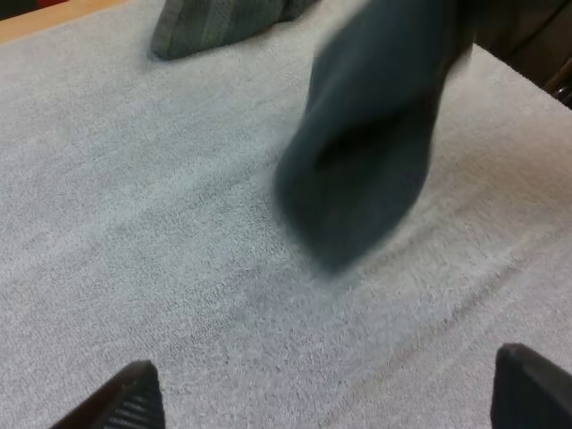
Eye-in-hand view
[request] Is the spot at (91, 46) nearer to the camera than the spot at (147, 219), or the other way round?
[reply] the spot at (147, 219)
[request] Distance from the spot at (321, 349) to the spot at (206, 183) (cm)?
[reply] 16 cm
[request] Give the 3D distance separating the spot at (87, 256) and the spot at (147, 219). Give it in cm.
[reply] 5 cm
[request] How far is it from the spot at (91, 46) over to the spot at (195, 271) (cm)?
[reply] 24 cm
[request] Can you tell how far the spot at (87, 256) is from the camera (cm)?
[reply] 39 cm
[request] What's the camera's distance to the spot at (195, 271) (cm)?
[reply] 40 cm
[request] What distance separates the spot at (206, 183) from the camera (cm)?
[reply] 44 cm
